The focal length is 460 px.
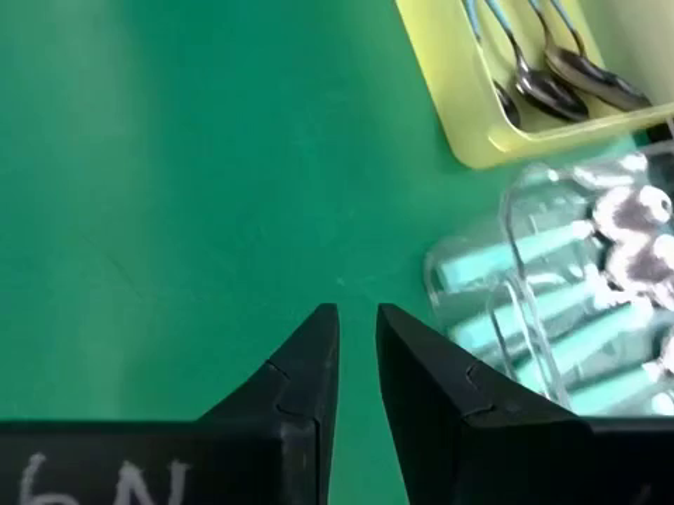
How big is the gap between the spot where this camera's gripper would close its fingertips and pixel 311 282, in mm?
170

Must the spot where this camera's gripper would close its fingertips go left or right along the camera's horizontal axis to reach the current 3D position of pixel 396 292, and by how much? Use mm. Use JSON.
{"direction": "right", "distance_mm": 31}

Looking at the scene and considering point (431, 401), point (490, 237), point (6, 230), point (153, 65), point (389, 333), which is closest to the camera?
point (431, 401)

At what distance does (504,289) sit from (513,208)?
6.1cm

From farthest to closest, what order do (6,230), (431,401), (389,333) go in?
(6,230), (389,333), (431,401)

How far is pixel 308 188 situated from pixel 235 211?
4.9cm

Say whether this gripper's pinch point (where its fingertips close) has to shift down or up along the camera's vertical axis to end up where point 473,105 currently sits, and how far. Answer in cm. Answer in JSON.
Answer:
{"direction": "up", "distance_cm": 10.7}

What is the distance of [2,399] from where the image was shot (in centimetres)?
22.0

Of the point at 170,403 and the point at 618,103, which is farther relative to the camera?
the point at 618,103

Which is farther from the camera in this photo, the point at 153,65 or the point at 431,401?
the point at 153,65

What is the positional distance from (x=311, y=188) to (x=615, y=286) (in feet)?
0.755

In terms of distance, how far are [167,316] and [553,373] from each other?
23.9 cm

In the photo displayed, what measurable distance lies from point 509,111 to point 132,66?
25.9 cm

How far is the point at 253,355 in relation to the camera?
0.259m

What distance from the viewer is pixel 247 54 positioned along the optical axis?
30.0 cm

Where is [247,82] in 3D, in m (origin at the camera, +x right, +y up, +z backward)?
(-0.058, 0.112, -0.295)

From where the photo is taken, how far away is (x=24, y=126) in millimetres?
251

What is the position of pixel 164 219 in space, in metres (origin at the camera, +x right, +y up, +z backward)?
(-0.100, 0.019, -0.262)

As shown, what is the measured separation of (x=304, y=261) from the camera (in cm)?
27.9

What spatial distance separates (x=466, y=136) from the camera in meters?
0.298

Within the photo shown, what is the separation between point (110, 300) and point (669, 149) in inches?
16.81

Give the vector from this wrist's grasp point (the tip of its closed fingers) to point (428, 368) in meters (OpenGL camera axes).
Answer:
(0.008, -0.001, 0.035)

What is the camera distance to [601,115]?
35.0 centimetres

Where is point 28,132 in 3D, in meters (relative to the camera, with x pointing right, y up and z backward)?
(-0.175, 0.068, -0.251)

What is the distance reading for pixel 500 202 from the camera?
32.7cm

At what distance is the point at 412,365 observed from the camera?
8.0cm
